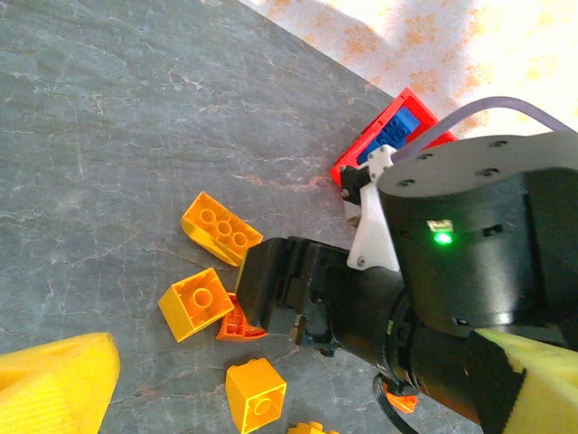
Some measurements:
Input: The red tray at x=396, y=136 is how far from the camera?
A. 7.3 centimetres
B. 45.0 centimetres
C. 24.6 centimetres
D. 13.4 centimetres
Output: B
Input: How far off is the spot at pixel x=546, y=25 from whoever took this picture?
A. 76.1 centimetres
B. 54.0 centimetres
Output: B
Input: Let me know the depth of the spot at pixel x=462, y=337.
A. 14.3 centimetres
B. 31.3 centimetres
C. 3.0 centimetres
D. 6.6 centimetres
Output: A
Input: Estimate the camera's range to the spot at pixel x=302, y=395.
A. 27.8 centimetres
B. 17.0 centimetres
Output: A
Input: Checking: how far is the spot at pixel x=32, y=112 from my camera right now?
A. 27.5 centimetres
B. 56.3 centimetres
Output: A
